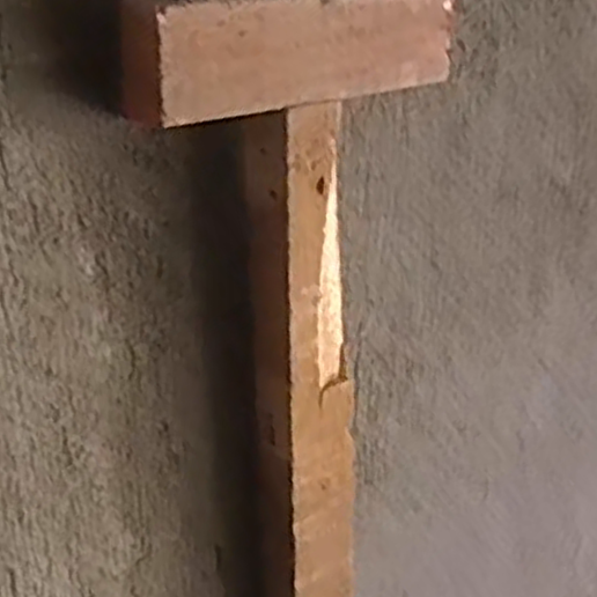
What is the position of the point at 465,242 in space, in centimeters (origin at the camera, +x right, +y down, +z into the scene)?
(13.5, -4.4, 69.6)

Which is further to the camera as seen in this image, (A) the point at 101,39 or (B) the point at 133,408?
(B) the point at 133,408

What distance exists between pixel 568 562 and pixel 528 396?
0.329 m

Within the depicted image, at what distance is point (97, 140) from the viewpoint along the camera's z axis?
44.3 centimetres

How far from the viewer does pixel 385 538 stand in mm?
743

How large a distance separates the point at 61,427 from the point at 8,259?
0.340ft

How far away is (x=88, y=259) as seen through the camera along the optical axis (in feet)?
1.505

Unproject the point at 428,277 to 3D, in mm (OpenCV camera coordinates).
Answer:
(102, -16, 675)

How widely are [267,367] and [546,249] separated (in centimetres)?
35.1

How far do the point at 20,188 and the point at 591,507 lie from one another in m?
0.863

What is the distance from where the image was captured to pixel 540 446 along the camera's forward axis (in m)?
0.898

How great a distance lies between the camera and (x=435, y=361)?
2.345 feet

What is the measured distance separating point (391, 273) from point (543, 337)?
0.262 meters

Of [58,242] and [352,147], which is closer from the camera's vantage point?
[58,242]

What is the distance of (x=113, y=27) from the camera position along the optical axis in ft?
1.418

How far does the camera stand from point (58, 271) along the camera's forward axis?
1.473ft

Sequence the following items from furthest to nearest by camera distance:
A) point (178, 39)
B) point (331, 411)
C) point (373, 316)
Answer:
point (373, 316)
point (331, 411)
point (178, 39)

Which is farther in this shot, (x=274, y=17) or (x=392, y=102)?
(x=392, y=102)

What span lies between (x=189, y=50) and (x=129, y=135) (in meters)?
0.060

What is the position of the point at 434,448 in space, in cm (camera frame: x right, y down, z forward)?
(12.1, 13.4, 75.5)

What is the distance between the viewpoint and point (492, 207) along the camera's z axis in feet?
2.312

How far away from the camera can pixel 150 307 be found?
1.626 ft

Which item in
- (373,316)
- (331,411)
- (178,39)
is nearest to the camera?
(178,39)
